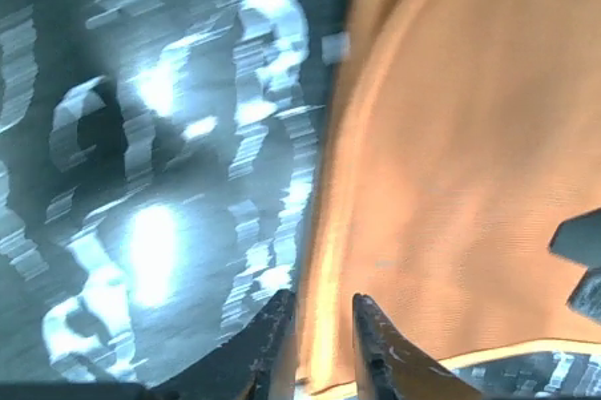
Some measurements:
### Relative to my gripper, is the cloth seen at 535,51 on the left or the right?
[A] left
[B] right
B

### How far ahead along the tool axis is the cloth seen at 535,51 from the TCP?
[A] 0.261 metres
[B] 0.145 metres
B

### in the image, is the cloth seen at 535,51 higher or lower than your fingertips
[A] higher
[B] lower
A

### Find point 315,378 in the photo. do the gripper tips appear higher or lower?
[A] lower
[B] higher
B

